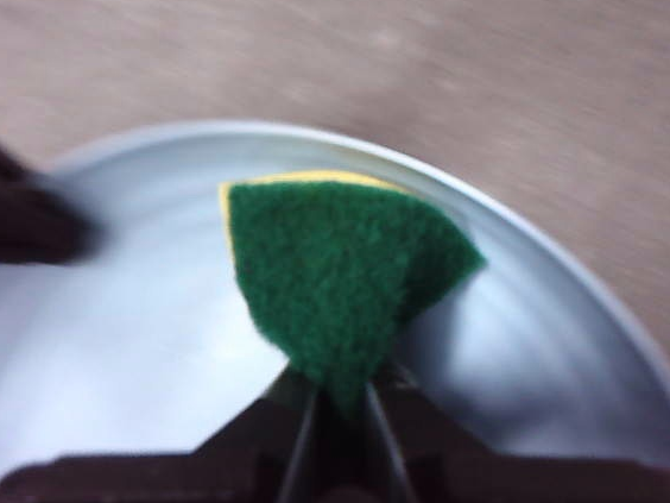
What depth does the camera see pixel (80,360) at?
17.7 cm
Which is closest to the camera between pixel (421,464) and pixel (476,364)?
pixel (421,464)
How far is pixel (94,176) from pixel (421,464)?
13.8 cm
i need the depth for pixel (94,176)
16.4 cm
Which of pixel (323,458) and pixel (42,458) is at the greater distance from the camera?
pixel (42,458)
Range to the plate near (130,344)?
17.7 cm
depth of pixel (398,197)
11.3 cm
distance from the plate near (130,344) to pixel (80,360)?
1.7 cm
